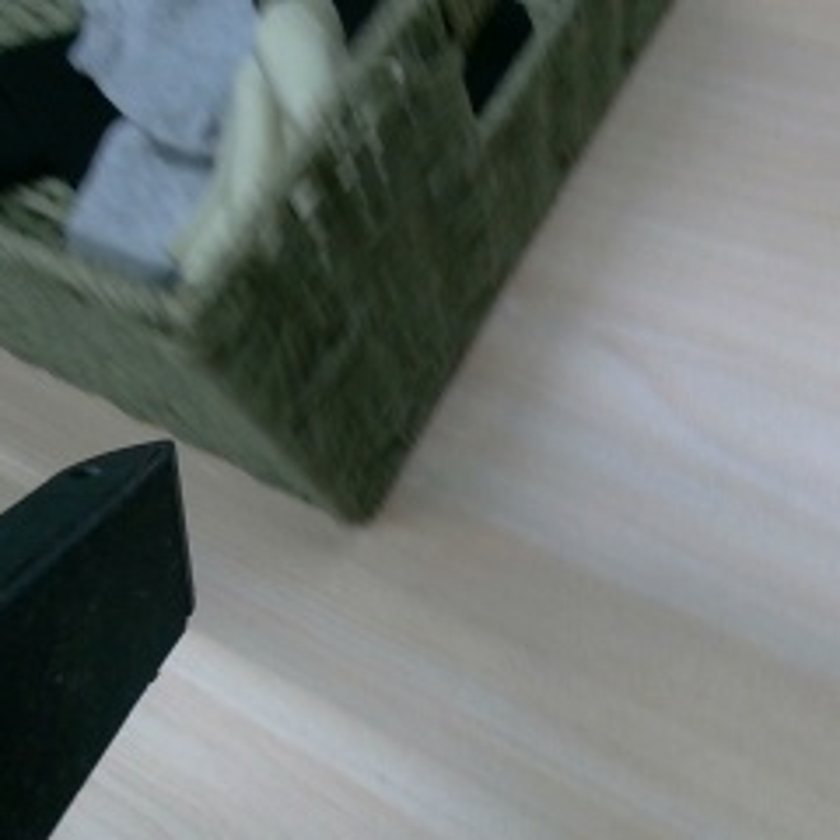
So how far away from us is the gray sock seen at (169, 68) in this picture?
approximately 0.280 metres
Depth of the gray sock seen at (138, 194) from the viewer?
approximately 0.260 metres
